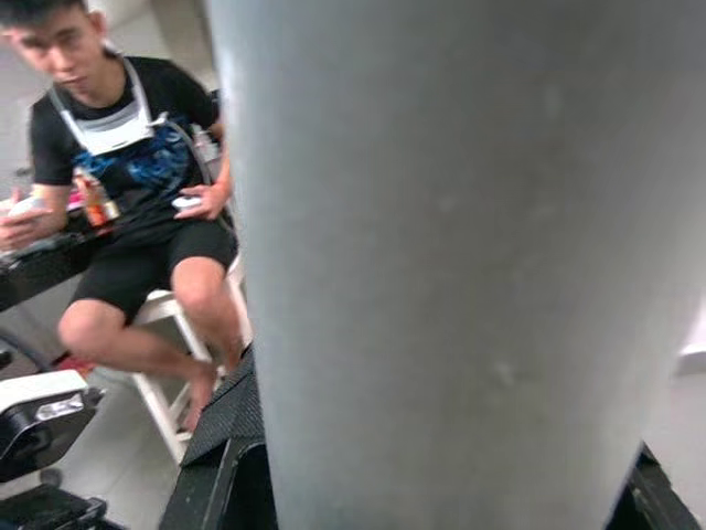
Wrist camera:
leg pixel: 463,253
